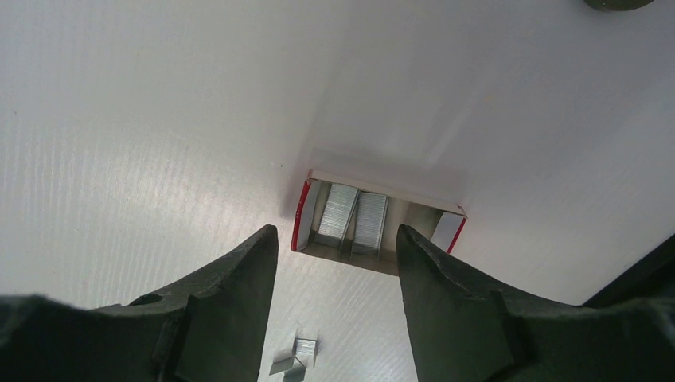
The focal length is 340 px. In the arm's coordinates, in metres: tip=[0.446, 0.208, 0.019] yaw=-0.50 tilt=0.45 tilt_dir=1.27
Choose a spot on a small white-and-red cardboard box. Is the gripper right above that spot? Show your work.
Small white-and-red cardboard box: at (435, 216)
Going straight down, the gripper lands at: (337, 222)
Error right in the picture ≈ 0.042 m
Error up in the picture ≈ 0.007 m
Picture right, in the arm's axes = (cos(yaw), sin(yaw)) = (cos(-0.50), sin(-0.50)) = (0.878, -0.479)
Picture up, in the arm's axes = (-sin(yaw), cos(yaw)) = (0.479, 0.878)
Move = error right · picture right + error up · picture up = 0.042 · (0.878, -0.479) + 0.007 · (0.479, 0.878) = (0.040, -0.014) m
Target = tip + move = (0.446, 0.208) + (0.040, -0.014) = (0.486, 0.194) m
Distance to move = √(0.040² + (-0.014)²) = 0.042 m
Lined up (within 0.02 m)? 0.042 ≥ 0.02, so no
